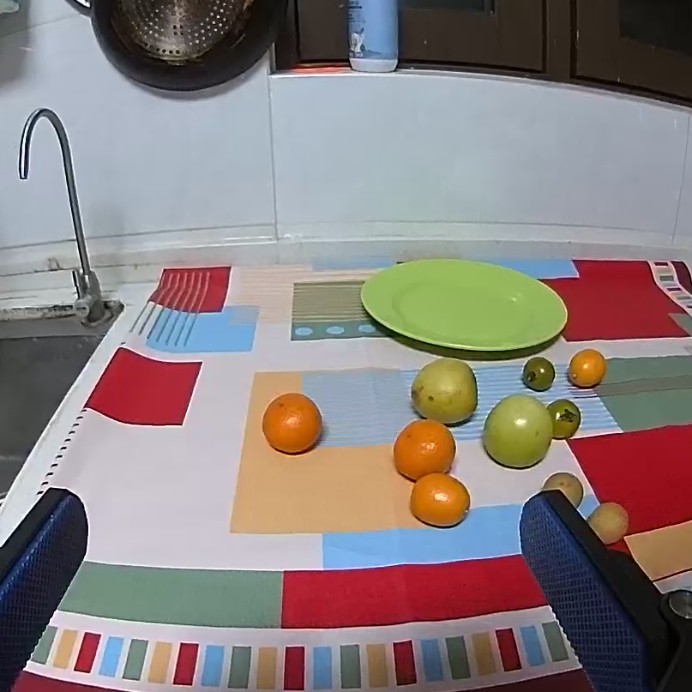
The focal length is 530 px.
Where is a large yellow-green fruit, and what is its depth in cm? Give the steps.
Location: (445, 385)
Edge pixels: (411, 391), (477, 391)
Size in the image = 477 - 411 = 66 px
Physical size ~ 4.8 cm
Depth = focal length * physical size / size in the image = 530 * 4.8 / 66 = 38.5 cm
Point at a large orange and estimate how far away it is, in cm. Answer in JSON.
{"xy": [440, 502], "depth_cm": 28.7}
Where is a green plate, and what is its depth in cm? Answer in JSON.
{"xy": [454, 304], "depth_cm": 55.2}
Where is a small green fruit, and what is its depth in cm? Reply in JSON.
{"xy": [540, 370], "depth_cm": 40.5}
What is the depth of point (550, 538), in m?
0.094
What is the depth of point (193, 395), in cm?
43.0
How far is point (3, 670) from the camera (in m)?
0.065
